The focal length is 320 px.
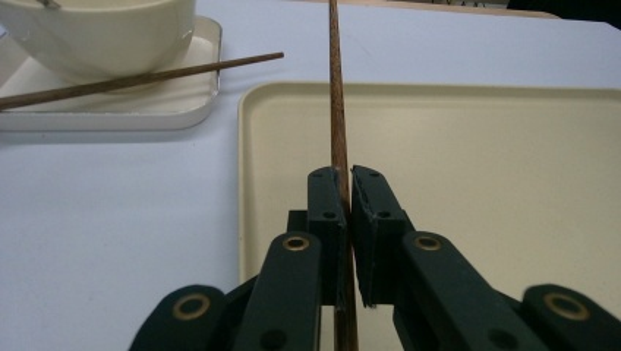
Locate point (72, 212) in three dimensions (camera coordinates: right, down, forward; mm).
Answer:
(-119, 19, 157)

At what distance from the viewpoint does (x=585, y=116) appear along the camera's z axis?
280 mm

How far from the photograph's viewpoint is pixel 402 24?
0.384 m

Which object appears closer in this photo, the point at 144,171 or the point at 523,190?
the point at 144,171

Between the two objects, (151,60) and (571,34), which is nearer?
(151,60)

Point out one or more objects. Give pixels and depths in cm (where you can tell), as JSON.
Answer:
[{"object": "square cream plate", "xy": [157, 111]}, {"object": "beige tray", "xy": [456, 146], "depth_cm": 22.7}, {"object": "brown wooden chopstick", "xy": [334, 95]}, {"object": "cream bowl", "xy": [103, 32], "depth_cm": 17.1}]

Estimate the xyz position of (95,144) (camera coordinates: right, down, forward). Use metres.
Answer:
(-0.130, -0.019, 0.191)

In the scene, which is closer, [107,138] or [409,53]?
[107,138]

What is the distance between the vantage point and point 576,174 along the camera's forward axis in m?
0.222

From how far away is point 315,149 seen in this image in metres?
0.206

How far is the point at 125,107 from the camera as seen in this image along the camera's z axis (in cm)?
21.3

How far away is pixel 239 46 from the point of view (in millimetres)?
298

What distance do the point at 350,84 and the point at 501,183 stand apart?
0.421ft

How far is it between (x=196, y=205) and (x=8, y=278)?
8.0 cm

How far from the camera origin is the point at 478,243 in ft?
0.561

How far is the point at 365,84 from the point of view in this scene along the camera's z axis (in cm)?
25.1

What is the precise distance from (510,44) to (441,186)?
0.967 ft

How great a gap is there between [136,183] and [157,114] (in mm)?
44
